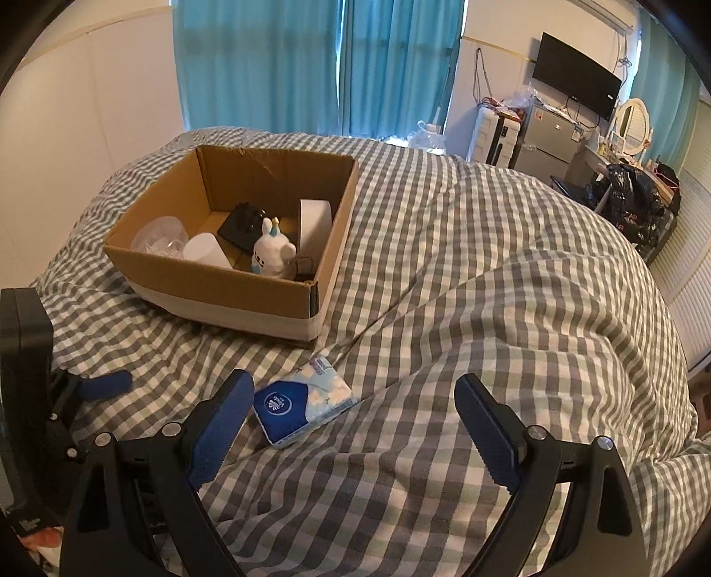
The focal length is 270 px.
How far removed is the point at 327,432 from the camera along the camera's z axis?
0.18 meters

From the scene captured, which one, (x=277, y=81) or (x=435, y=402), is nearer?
(x=435, y=402)

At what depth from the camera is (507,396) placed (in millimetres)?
144

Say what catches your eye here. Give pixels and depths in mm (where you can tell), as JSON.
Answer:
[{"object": "white roll", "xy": [315, 226], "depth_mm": 253}, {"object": "clear bowl", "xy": [162, 237]}, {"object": "fridge", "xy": [549, 137], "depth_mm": 1234}, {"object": "white plush toy", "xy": [271, 255], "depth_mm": 251}, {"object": "white cup", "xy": [206, 253], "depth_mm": 192}, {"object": "open cardboard box", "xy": [213, 284], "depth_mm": 188}]

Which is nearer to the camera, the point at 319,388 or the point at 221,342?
the point at 319,388

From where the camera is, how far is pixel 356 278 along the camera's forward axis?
30.6cm

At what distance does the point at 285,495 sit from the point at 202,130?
87.5 centimetres

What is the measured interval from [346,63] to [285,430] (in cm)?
246.8

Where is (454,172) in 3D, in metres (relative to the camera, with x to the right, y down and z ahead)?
(0.180, -0.228, 0.438)

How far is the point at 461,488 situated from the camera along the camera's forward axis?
0.335ft

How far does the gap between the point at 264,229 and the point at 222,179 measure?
0.14 meters

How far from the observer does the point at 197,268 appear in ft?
0.58

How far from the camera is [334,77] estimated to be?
1.67 metres

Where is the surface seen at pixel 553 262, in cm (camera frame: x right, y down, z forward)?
(19.5, -3.5, 21.7)

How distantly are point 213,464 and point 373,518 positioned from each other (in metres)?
0.09

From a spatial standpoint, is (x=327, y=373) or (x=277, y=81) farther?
(x=277, y=81)

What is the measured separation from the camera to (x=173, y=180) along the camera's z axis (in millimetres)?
254

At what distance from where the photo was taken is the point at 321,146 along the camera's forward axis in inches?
18.99
